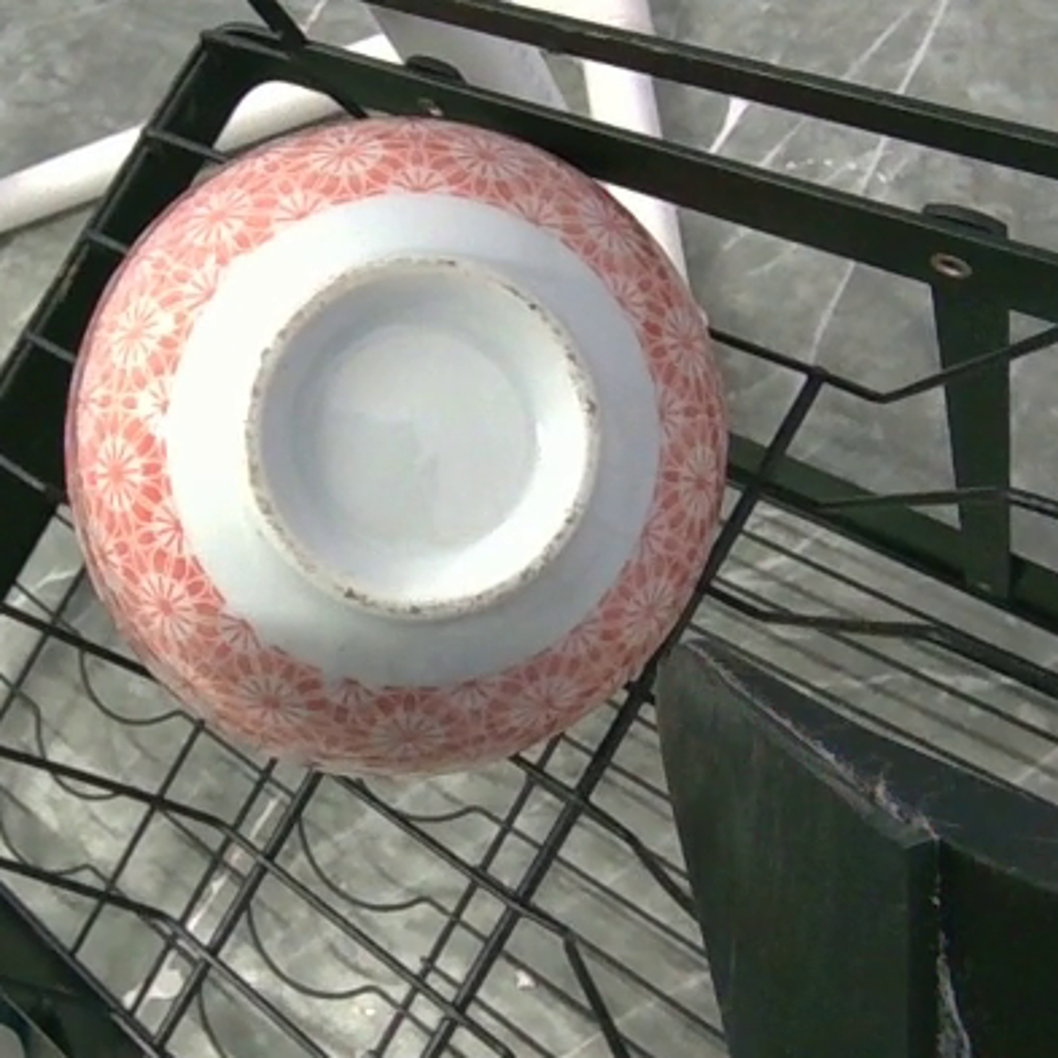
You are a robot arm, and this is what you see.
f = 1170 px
grip width for the pink-patterned ceramic bowl (m):
0.10
distance from the rack at (348, 967) to the pink-patterned ceramic bowl at (397, 413) (m):
0.32
